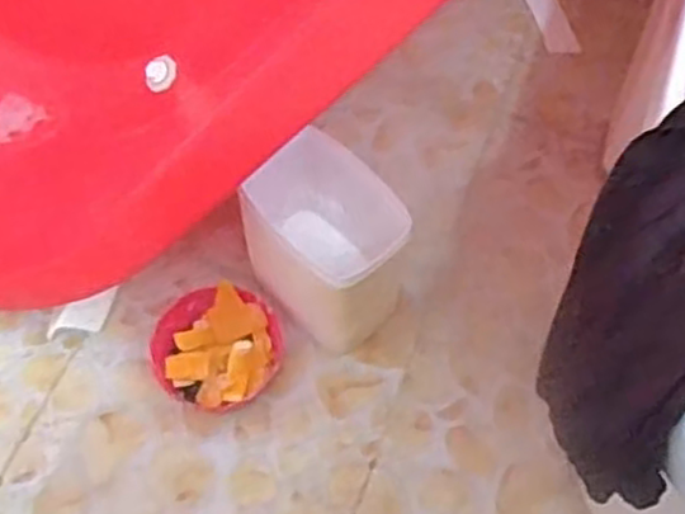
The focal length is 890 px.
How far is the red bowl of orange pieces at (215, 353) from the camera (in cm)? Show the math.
Opposite edges: (149, 346), (282, 346)
True size: about 12.4 cm
Apparent size = 282 - 149 = 133 px
Depth = focal length * true size / apparent size = 890 * 12.4 / 133 = 83.0 cm
